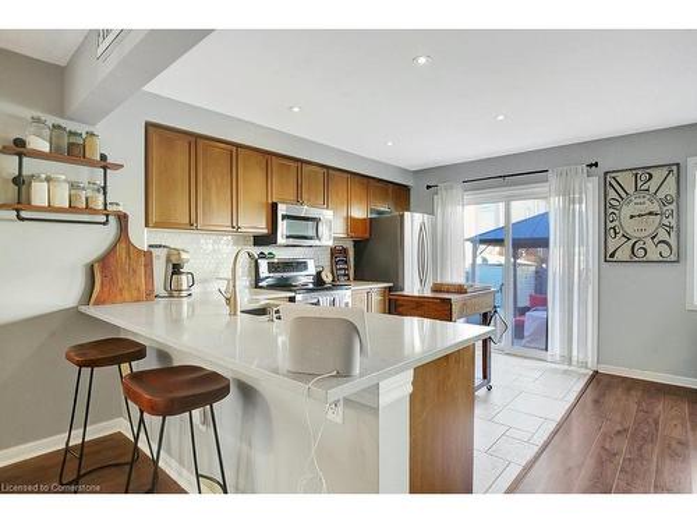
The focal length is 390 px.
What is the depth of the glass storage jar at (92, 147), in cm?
246.5
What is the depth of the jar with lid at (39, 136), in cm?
227.1
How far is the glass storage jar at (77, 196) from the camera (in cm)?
240.4
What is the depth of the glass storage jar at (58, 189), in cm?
230.9
